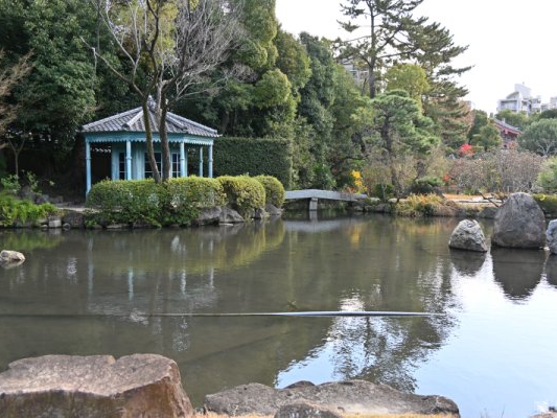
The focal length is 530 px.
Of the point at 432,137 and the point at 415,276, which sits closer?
the point at 415,276

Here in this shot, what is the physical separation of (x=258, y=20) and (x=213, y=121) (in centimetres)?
444

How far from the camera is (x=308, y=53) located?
25660 mm

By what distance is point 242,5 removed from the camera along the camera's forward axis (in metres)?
20.5

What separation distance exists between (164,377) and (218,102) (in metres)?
19.4

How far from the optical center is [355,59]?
3302cm

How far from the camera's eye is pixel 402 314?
635 centimetres

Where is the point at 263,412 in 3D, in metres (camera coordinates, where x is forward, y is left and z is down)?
(3.35, 0.09, 1.29)

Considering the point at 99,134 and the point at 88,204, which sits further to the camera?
the point at 99,134

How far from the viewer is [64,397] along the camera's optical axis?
8.91 feet

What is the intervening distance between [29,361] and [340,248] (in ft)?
30.2

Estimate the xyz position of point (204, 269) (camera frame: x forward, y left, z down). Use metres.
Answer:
(9.20, 1.29, 1.04)

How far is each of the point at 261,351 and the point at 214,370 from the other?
0.62 metres

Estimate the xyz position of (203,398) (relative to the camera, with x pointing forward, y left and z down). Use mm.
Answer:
(4107, 584, 1471)

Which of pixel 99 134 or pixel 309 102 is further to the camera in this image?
pixel 309 102

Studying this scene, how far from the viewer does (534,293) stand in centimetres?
771

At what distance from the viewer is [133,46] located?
2008 centimetres

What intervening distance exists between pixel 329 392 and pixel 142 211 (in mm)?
12130

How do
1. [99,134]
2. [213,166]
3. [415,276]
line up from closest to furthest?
[415,276], [99,134], [213,166]

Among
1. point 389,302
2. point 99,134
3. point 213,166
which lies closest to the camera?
point 389,302

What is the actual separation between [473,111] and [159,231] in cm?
3692

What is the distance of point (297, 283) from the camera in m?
8.07

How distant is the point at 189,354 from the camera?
16.5 feet
